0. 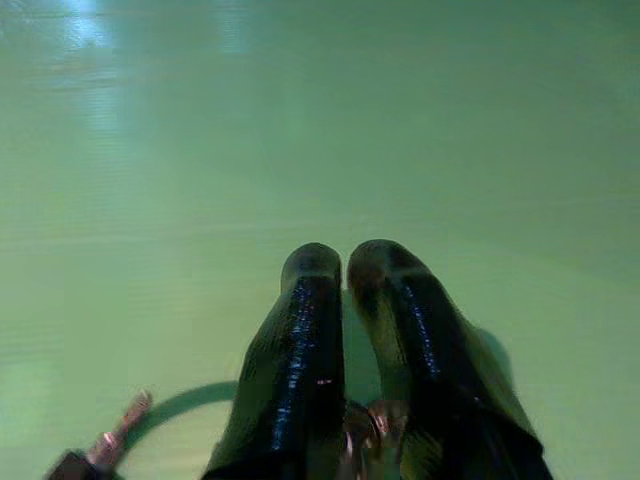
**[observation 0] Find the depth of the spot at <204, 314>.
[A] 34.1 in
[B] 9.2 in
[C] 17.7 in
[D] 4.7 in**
[D]

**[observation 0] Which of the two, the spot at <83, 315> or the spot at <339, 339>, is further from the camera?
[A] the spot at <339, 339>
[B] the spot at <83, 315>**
[B]

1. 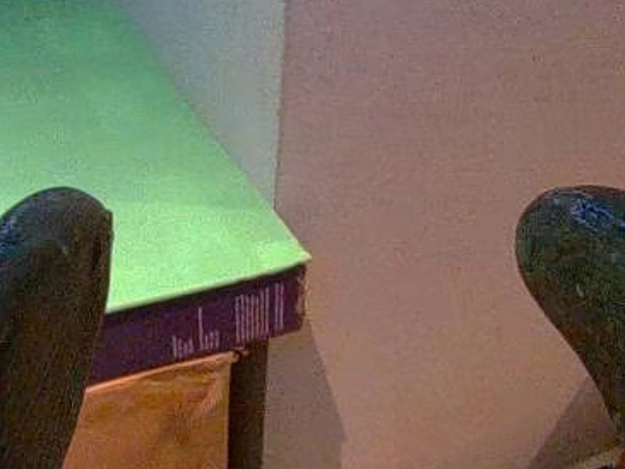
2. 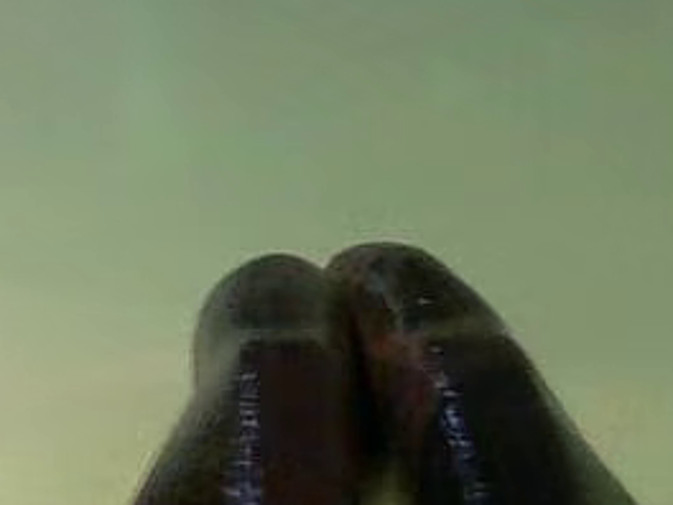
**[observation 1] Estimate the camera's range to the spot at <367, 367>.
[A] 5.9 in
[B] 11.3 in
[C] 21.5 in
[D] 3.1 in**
[C]

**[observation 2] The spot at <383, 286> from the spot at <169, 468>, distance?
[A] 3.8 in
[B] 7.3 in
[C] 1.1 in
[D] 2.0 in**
[C]

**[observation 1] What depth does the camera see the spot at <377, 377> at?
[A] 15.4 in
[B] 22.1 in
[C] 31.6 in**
[B]

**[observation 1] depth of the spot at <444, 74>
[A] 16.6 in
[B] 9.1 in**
[A]

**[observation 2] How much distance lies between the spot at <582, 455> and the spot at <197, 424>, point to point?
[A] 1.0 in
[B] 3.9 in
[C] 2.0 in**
[A]

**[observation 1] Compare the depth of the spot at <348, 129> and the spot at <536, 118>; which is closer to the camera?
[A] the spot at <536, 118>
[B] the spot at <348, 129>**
[B]

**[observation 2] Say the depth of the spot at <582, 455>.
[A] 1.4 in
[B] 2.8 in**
[B]

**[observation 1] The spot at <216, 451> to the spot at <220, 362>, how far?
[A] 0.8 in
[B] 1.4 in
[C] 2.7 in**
[C]

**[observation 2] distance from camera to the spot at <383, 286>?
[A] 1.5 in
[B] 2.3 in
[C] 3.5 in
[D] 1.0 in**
[C]

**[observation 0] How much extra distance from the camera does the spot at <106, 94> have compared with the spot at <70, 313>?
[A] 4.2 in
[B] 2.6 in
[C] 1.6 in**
[B]

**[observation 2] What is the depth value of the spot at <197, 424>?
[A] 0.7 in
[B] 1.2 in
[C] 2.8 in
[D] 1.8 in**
[C]

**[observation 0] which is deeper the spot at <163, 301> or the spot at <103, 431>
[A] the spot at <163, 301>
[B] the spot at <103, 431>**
[A]

